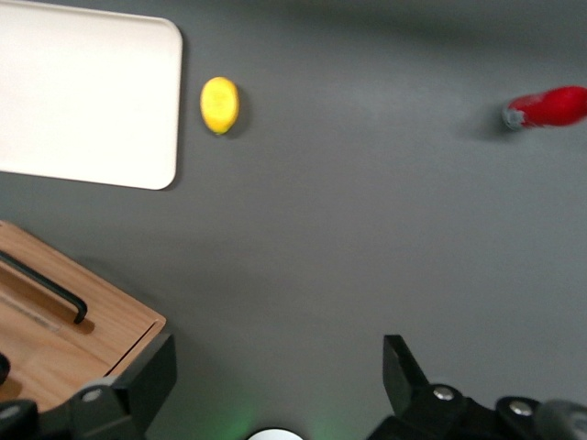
the spot at x=118, y=186 camera range ... 60.8 cm
depth diff the spot at x=178, y=388 - the spot at x=45, y=334 ... 21.6 cm
the spot at x=468, y=370 to the spot at x=326, y=163 dist ... 48.1 cm
